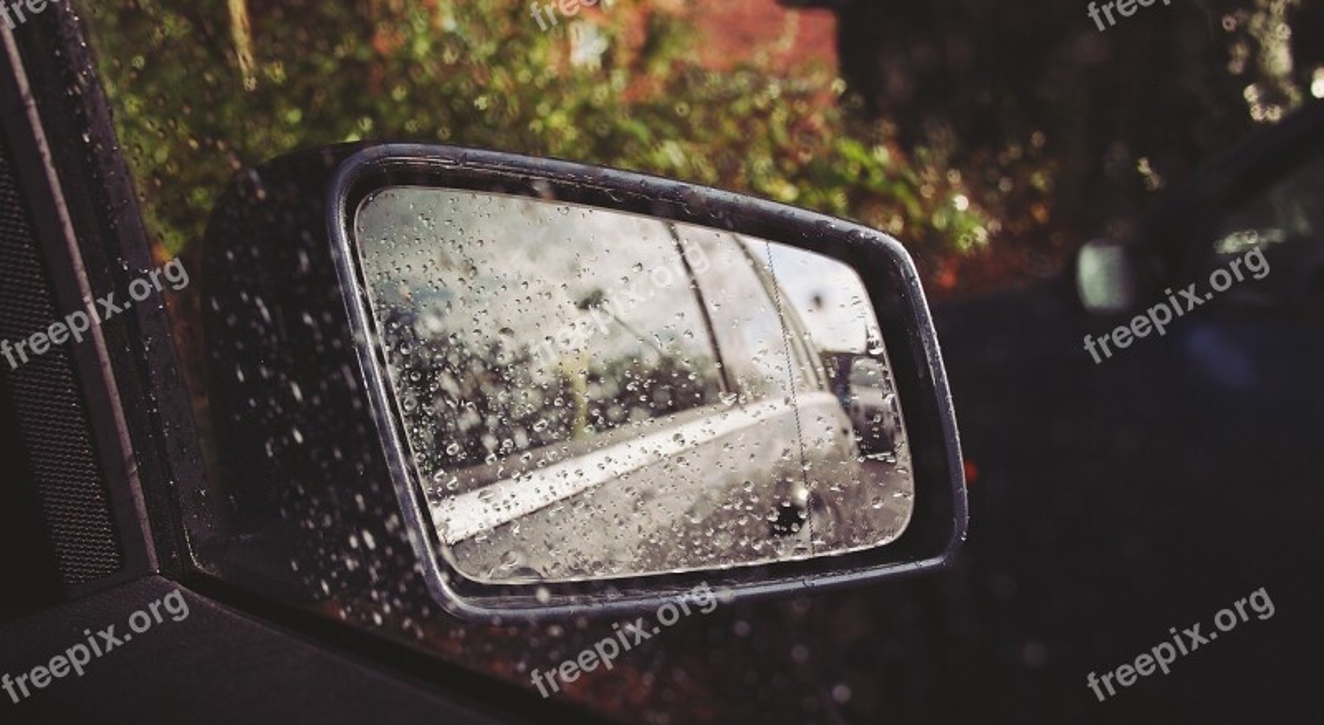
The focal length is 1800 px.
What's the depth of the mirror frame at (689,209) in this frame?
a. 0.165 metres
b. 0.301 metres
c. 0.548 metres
c. 0.548 metres
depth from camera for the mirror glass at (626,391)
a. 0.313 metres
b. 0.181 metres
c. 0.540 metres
c. 0.540 metres
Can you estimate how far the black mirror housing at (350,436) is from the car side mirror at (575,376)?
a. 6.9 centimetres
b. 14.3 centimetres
a. 6.9 centimetres
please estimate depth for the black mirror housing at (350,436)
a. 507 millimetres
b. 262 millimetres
a. 507 millimetres
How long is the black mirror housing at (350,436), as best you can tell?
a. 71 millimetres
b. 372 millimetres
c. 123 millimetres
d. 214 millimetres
d. 214 millimetres
